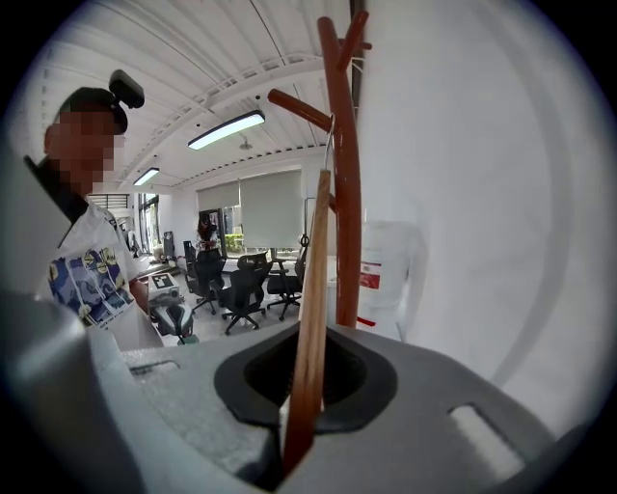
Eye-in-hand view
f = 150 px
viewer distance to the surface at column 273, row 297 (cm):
243.2
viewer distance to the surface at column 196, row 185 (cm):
342.9
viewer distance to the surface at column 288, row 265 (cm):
280.0
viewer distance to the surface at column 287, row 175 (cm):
318.9
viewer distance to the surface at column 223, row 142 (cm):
219.9
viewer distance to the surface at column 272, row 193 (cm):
330.6
